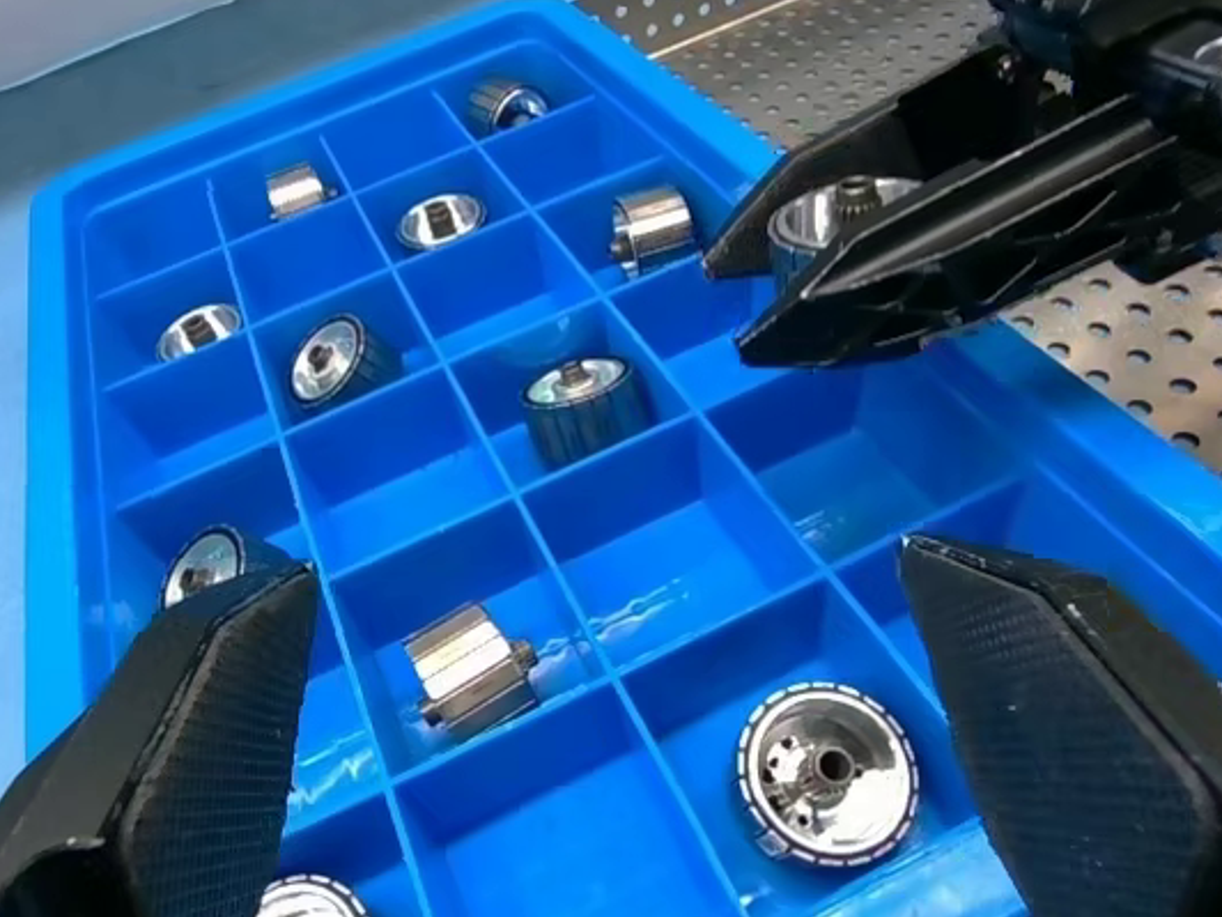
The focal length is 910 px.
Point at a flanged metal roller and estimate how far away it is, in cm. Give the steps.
Pixel: (828, 764)
Edge pixels: (826, 683), (826, 865)
Span in pixels = 865 − 683 = 182 px
True span ≈ 3.6 cm
Depth = focal length × true span ÷ span in pixels = 910 × 3.6 ÷ 182 = 18.0 cm
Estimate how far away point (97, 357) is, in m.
0.285
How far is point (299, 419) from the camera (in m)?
0.277
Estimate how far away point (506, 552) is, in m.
0.236
